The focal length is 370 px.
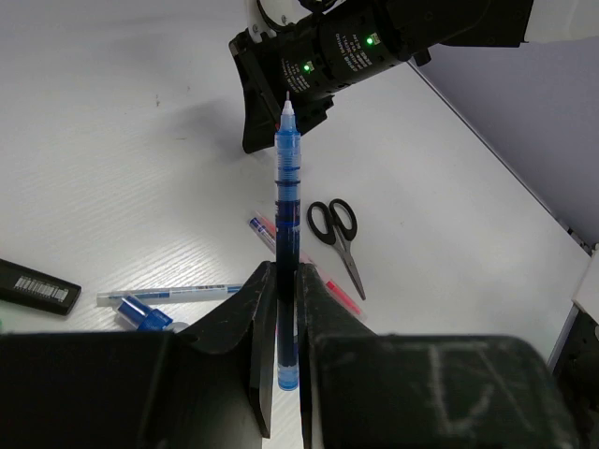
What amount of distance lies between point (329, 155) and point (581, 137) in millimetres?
433

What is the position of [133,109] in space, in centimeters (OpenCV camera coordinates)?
(-17.4, -12.3, 37.5)

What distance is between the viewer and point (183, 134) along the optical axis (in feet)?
1.264

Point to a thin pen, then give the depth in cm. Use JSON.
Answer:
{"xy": [168, 294], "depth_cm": 30.1}

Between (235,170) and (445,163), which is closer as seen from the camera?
(235,170)

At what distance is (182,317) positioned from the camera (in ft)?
0.976

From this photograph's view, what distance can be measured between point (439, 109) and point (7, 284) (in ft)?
2.029

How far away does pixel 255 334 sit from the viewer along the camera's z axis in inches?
3.08

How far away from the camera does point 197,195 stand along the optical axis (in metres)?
0.357

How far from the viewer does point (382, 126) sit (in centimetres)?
52.9

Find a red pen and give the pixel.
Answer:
(328, 281)

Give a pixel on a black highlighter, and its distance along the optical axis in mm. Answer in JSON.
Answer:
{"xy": [37, 285], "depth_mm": 258}

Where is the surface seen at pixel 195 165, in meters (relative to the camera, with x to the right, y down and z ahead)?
(-0.109, -0.066, 0.372)

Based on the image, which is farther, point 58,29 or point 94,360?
point 58,29

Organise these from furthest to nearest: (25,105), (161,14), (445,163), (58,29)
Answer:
(445,163), (161,14), (58,29), (25,105)

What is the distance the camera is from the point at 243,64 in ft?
1.014

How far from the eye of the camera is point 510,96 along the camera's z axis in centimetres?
62.1

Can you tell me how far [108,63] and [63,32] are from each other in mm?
56

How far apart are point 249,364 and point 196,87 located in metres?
0.421

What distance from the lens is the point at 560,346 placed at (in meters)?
0.455

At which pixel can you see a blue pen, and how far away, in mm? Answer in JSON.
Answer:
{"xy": [287, 215], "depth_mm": 134}
